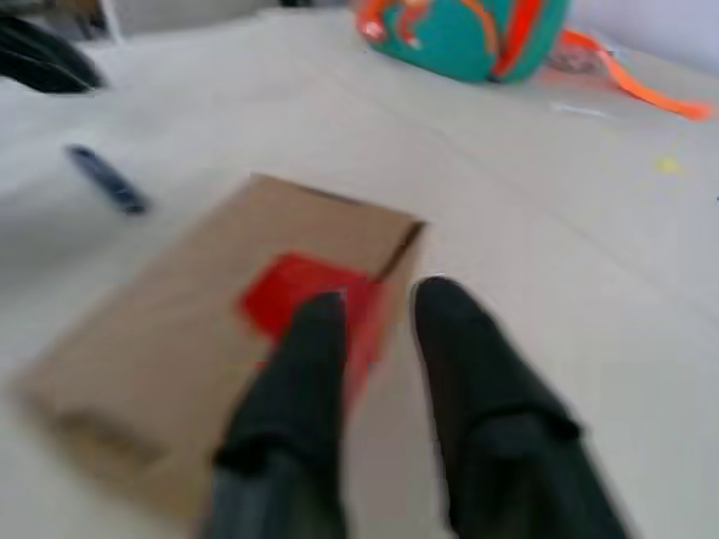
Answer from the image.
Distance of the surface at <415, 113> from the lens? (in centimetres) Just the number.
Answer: 44.7
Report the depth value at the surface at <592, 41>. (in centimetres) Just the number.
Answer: 54.0
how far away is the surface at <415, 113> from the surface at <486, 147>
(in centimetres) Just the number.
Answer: 8.5
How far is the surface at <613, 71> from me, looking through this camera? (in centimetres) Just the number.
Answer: 54.2
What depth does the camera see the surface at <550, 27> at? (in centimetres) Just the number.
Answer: 45.9
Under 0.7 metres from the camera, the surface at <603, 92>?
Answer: yes
